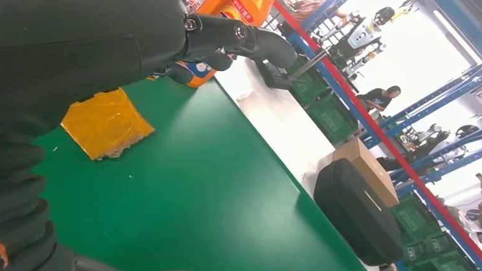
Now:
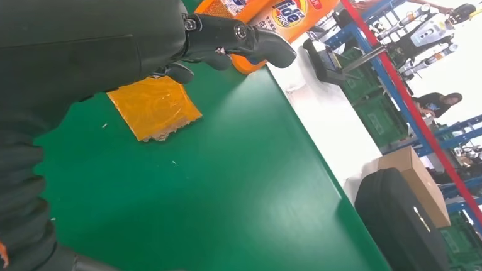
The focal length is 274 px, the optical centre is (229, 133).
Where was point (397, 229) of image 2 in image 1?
[353, 213]
